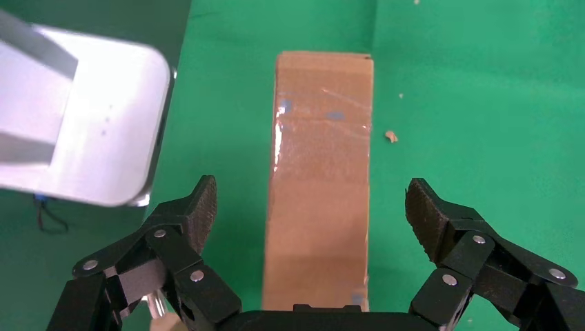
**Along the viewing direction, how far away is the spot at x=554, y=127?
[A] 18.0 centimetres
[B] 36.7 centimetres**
[B]

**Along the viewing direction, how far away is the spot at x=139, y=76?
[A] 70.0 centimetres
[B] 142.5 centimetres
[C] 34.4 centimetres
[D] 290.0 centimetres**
[A]

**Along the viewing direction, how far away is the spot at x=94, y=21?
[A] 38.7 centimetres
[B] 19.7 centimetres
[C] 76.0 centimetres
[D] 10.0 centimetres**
[C]

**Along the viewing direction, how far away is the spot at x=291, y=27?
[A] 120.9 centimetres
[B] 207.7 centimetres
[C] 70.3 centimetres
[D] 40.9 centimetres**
[D]

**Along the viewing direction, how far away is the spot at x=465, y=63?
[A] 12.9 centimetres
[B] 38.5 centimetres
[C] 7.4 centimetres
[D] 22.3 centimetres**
[B]

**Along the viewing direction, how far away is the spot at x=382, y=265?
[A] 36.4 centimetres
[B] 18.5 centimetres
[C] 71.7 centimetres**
[A]

